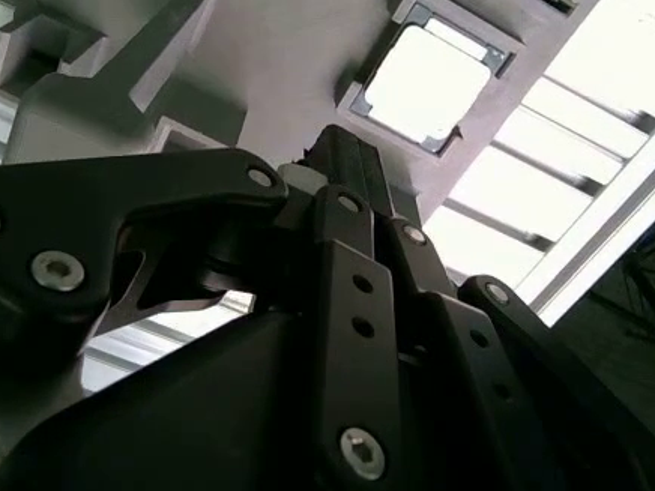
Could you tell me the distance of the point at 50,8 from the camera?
0.245 metres

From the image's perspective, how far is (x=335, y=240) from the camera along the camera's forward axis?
105 millimetres

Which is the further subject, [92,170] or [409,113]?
[409,113]

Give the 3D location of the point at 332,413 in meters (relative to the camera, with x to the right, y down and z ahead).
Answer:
(0.001, 0.019, 0.070)

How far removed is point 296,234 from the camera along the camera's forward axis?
11.5 cm

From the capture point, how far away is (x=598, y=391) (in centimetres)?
10.9

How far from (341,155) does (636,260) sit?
1.255 meters

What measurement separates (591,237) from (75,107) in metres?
0.279

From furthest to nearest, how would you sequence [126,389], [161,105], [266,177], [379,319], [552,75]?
[552,75]
[161,105]
[266,177]
[379,319]
[126,389]

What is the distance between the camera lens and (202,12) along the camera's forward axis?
0.771ft

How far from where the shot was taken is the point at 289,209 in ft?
0.399

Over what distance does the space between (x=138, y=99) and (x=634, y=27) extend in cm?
21.7

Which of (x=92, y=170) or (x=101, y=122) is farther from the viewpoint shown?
(x=101, y=122)

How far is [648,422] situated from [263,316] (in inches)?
75.24

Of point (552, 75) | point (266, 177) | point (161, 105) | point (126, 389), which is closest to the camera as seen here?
point (126, 389)

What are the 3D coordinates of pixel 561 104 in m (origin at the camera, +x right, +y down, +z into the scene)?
(0.109, -0.066, 0.279)

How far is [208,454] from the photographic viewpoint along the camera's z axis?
6.6 centimetres

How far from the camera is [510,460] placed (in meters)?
0.076

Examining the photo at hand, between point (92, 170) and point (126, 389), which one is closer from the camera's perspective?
point (126, 389)

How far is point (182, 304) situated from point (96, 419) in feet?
0.164

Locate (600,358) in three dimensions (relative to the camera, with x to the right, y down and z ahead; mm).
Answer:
(687, 282, 1554)

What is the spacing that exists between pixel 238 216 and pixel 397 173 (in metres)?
0.193

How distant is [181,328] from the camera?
1.206 feet
